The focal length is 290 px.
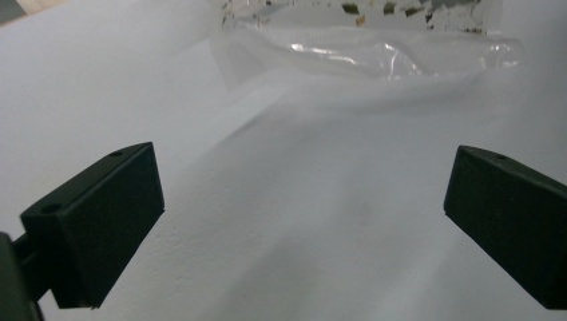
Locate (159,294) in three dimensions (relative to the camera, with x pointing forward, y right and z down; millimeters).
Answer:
(142, -61, 66)

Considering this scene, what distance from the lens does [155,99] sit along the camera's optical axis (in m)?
0.225

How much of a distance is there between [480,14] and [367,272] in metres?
0.264

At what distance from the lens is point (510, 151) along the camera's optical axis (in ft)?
0.570

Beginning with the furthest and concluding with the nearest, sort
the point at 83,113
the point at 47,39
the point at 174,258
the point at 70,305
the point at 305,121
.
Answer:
the point at 47,39
the point at 83,113
the point at 305,121
the point at 174,258
the point at 70,305

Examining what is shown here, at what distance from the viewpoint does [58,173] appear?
18.9 cm

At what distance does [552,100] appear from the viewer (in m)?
0.195

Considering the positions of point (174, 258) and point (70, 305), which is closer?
point (70, 305)

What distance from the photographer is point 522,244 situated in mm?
67

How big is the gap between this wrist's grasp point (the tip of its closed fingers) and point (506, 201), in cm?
6.2

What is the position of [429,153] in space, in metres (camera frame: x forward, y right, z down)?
(0.178, 0.090, -0.005)

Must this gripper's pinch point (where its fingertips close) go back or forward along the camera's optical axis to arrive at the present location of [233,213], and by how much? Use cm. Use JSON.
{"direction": "forward", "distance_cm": 5.1}

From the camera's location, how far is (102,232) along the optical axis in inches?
2.61

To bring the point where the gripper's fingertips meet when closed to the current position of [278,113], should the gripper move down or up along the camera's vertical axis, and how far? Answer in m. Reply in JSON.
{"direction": "up", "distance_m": 0.041}

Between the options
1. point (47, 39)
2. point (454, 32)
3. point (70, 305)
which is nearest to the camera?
point (70, 305)

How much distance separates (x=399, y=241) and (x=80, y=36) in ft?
1.116

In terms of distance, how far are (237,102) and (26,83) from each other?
0.192 m

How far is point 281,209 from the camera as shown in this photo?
0.163 metres

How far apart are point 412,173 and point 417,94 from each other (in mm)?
70

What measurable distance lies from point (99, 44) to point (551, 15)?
413 millimetres

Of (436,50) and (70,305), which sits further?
(436,50)

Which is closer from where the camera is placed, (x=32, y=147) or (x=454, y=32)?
(x=32, y=147)

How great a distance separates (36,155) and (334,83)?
218 mm

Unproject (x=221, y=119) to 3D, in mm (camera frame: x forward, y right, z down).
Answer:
(207, -44, -29)

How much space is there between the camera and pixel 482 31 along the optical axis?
0.247m

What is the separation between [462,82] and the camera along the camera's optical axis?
21.2 centimetres

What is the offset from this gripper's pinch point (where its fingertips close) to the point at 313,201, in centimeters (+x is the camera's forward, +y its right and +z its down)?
(5.1, 0.7, 1.6)
